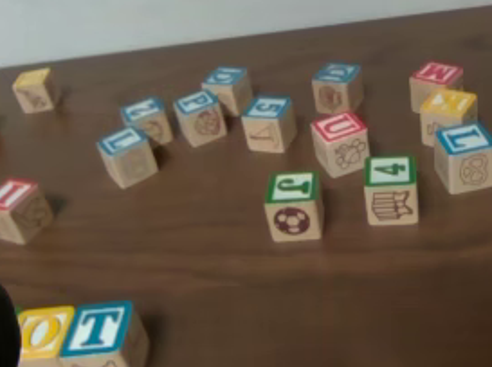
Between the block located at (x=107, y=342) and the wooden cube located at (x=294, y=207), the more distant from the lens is the wooden cube.
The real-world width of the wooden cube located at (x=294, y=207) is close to 32 mm.
